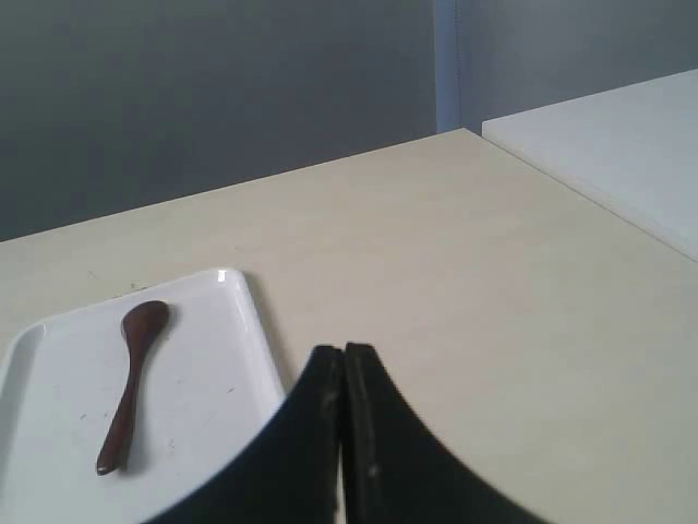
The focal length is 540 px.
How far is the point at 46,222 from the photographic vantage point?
802mm

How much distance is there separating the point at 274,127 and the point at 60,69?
312 millimetres

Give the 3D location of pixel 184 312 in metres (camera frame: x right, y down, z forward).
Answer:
(-0.138, 0.062, 0.459)

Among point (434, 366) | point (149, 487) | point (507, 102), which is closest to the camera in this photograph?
point (149, 487)

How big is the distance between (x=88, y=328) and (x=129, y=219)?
0.204 meters

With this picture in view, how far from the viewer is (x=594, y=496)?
27.9 cm

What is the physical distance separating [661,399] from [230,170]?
71.0cm

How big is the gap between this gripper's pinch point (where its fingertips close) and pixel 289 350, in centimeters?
29.1

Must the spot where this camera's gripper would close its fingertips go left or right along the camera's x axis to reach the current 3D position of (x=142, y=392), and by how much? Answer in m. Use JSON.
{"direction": "left", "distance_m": 0.144}

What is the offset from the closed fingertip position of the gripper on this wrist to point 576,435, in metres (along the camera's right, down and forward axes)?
(0.132, 0.080, 0.190)

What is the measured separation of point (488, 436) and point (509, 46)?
75.4cm

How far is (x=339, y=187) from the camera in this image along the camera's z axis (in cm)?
63.3

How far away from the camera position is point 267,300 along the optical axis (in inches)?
18.13

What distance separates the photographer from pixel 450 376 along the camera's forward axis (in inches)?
14.21

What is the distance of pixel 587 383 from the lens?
1.117 ft

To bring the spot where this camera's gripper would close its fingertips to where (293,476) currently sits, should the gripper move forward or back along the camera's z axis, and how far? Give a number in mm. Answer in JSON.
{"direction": "back", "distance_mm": 52}

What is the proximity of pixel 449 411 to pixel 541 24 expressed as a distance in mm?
726

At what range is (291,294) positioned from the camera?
0.465 meters

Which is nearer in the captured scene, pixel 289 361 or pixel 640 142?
pixel 289 361

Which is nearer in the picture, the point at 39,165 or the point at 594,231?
the point at 594,231

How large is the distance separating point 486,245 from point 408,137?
22.44 inches

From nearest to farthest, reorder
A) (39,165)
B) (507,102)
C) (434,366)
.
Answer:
(434,366) < (39,165) < (507,102)

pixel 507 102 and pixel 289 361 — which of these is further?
pixel 507 102

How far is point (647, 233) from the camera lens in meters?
0.473

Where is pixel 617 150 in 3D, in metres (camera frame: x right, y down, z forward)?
(0.300, -0.100, 0.601)

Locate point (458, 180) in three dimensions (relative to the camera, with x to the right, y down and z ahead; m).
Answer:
(0.125, -0.067, 0.604)

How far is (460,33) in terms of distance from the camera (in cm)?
95.6
